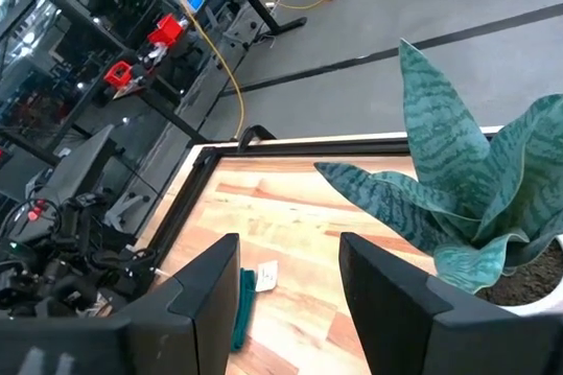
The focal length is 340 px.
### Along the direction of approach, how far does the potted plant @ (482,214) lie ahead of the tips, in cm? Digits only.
11.6

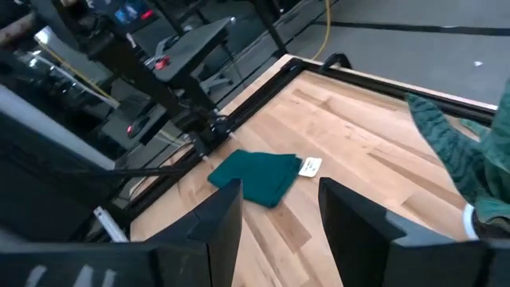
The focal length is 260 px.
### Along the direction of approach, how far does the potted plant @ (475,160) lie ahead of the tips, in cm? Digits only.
12.7

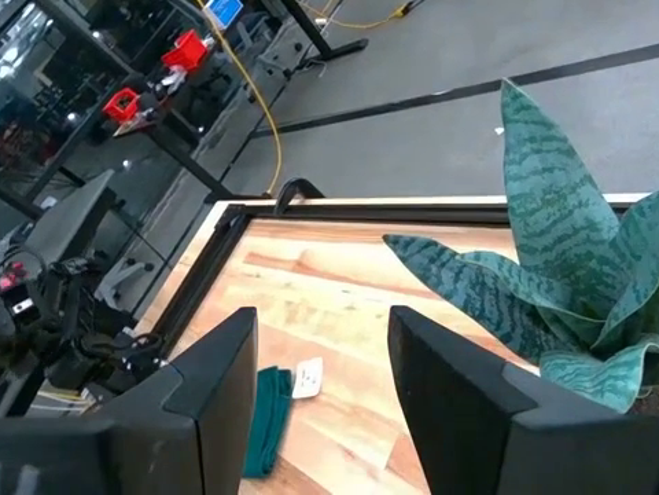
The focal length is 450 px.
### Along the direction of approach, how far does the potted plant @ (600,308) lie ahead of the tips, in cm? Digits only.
11.8

